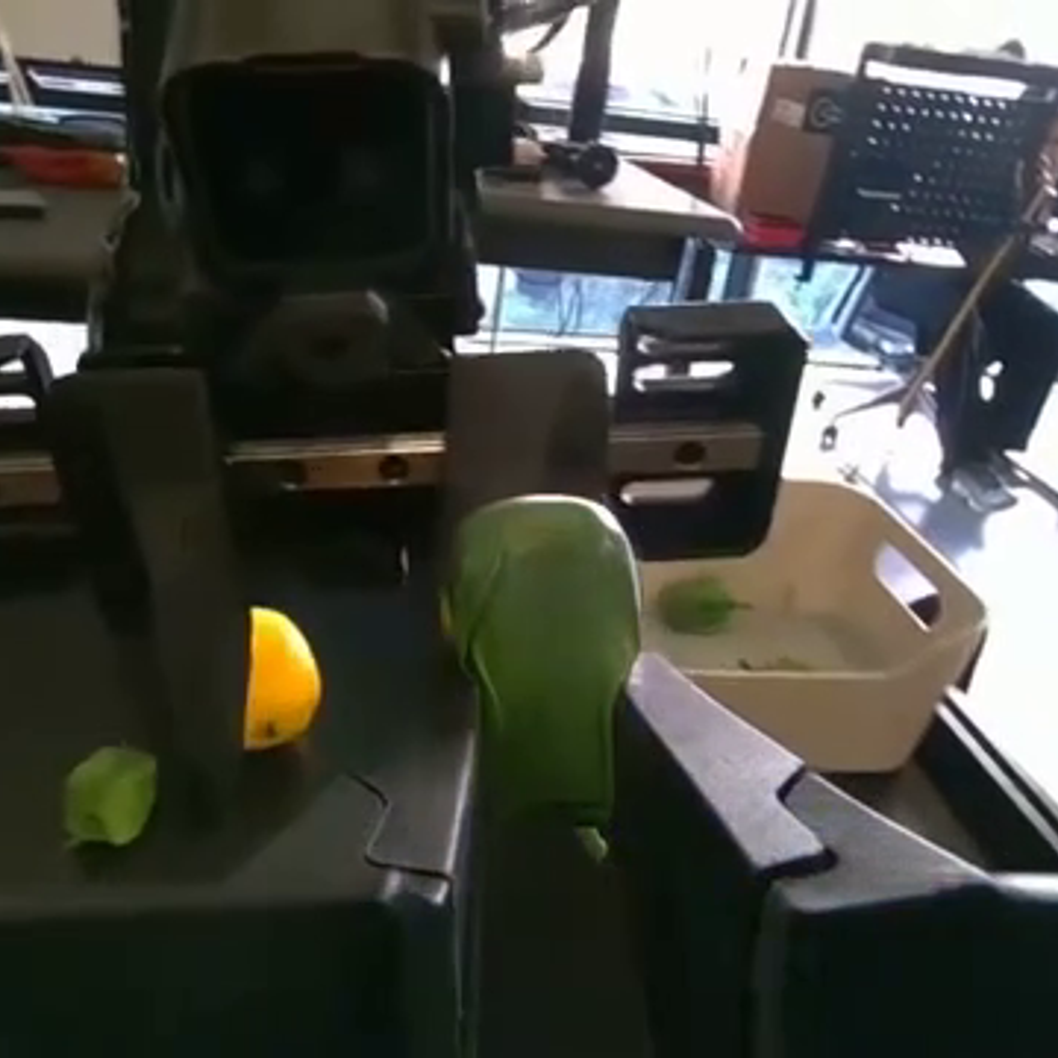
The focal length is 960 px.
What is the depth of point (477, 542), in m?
0.097
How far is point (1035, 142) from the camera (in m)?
1.960
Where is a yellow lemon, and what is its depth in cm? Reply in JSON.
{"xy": [283, 674], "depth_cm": 37.0}
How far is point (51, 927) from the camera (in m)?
0.035
